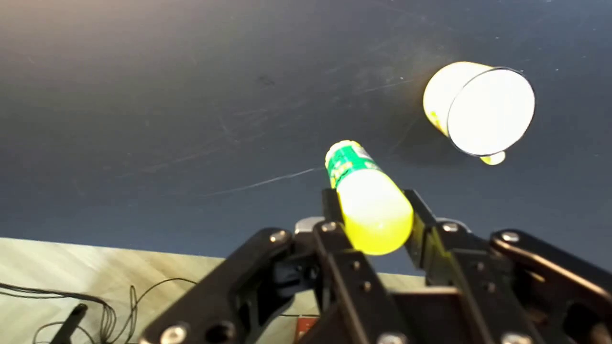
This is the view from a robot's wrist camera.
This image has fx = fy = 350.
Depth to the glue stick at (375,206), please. 15.0 cm
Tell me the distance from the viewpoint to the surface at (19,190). 47.5 cm
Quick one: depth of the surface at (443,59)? 42.9 cm
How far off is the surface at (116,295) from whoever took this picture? 148.6 cm
